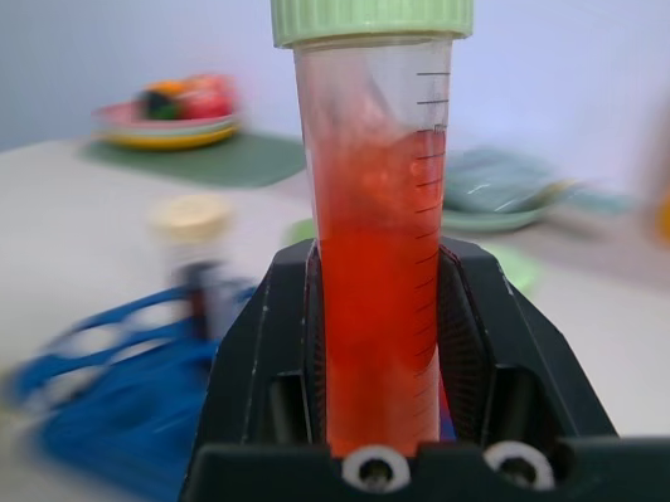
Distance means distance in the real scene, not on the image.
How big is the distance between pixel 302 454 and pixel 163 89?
2.533ft

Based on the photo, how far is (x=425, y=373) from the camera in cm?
9.9

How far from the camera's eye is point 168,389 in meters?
0.223

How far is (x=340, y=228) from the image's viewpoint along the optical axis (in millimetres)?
87

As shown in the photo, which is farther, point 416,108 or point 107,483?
point 107,483

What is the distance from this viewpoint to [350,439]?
0.339 ft

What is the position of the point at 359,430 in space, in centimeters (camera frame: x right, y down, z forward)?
(0.5, 3.7, 10.2)

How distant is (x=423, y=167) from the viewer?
0.271 ft

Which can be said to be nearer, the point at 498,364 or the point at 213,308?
the point at 498,364

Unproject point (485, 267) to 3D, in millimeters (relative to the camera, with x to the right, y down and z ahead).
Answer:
(26, 3, 85)

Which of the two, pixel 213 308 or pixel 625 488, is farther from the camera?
pixel 213 308

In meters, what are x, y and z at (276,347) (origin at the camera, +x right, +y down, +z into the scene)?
(-0.008, 0.013, 0.068)

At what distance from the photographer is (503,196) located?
1.514 feet

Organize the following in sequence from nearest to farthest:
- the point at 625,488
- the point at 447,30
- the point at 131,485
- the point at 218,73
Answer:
1. the point at 625,488
2. the point at 447,30
3. the point at 131,485
4. the point at 218,73

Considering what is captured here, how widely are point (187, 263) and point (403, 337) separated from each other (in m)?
0.158

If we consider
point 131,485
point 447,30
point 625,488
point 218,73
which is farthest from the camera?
point 218,73

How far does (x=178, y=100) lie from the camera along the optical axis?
28.13 inches

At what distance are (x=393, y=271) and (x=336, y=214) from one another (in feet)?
0.046

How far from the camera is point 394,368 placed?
0.313ft

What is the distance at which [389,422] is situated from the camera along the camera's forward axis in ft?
0.331

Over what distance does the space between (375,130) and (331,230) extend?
19mm

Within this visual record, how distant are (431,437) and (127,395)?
163 mm
